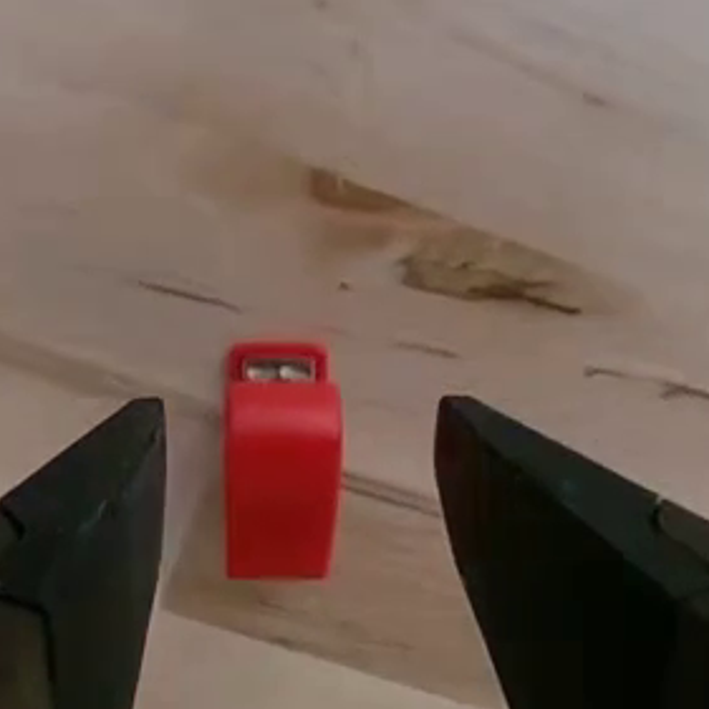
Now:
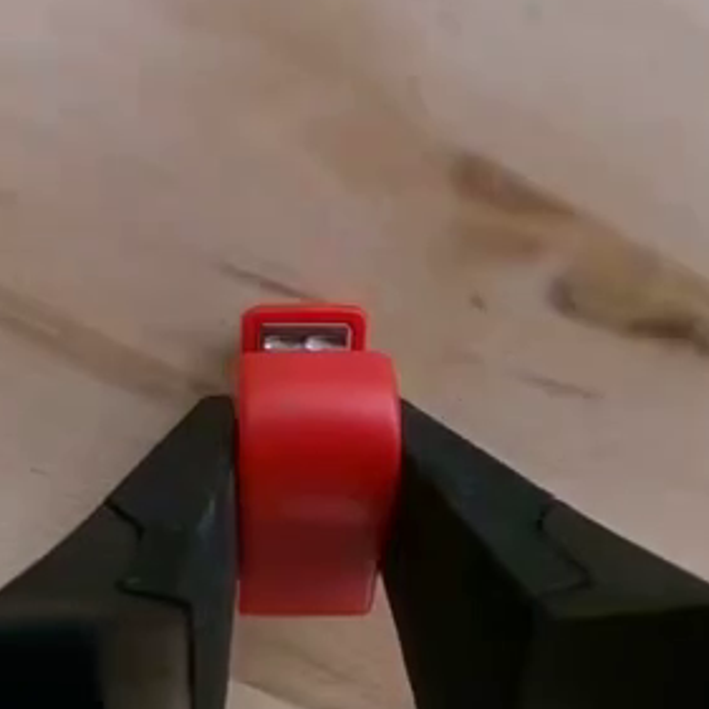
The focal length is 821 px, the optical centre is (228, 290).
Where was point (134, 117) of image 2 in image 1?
[43, 169]
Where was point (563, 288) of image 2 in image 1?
[411, 267]
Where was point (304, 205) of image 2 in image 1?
[191, 225]
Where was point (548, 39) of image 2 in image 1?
[369, 69]
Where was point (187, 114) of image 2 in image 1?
[86, 162]
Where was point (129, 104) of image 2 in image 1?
[38, 159]
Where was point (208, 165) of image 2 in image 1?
[108, 201]
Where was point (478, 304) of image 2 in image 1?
[345, 289]
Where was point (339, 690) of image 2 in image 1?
[278, 617]
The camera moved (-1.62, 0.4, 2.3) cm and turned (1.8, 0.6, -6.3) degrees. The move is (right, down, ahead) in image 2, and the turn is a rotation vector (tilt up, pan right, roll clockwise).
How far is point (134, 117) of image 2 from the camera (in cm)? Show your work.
Match in image 1: (43, 169)
Lens distortion: small
With the camera's turn undone = (43, 169) rotated by (-1.8, -0.6, 6.3) degrees = (48, 175)
Shift in x = 48 - 134 = -86 px
Pixels from centre = 48 - 228 = -180 px
Depth = (focal length * move right - pixels from centre * move ahead) / shift = (821 * (-1.62) - (-180) * 2.3) / (-86) = (-1330.02 - (-414)) / (-86) = -916.02 / (-86) = 10.7 cm
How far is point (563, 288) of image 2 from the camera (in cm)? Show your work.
Match in image 1: (411, 267)
Lens distortion: small
With the camera's turn undone = (411, 267) rotated by (-1.8, -0.6, 6.3) degrees = (402, 312)
Shift in x = 402 - 563 = -161 px
Pixels from centre = 402 - 228 = 174 px
Depth = (focal length * move right - pixels from centre * move ahead) / shift = (821 * (-1.62) - 174 * 2.3) / (-161) = (-1330.02 - 400.2) / (-161) = -1730.22 / (-161) = 10.7 cm
